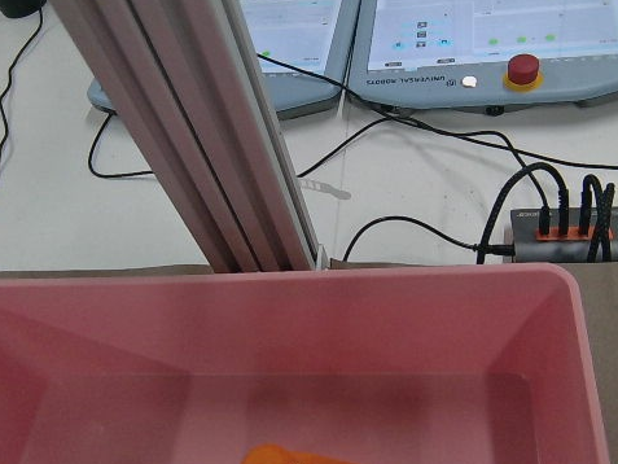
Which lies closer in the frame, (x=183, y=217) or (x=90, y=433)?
(x=183, y=217)

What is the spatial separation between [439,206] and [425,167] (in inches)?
2.00

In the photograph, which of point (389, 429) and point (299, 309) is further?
point (389, 429)

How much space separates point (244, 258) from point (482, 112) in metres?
0.356

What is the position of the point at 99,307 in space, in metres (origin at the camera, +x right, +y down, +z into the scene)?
(-0.112, 0.041, 0.326)

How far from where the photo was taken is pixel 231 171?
0.295 m

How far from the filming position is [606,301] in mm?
351

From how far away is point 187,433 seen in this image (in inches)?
13.99

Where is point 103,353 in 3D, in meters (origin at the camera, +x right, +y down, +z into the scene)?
(-0.124, 0.073, 0.367)

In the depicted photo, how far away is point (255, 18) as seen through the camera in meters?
0.733

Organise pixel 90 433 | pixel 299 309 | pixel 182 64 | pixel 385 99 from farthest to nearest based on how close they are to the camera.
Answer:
1. pixel 385 99
2. pixel 90 433
3. pixel 299 309
4. pixel 182 64

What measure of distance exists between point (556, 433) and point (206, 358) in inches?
7.81

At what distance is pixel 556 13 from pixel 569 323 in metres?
0.491

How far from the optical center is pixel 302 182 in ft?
1.986

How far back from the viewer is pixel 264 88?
11.12 inches

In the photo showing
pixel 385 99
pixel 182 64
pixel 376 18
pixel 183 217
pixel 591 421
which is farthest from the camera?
pixel 376 18

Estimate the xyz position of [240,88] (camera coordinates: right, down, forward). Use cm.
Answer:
(-2.8, -5.9, 25.2)

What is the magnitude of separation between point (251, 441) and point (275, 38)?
0.497 meters

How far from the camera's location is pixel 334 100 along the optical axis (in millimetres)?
647

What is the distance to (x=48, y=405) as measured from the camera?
385 millimetres

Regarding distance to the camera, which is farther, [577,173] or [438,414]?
[577,173]

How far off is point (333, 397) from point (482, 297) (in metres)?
0.117

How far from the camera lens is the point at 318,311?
307mm
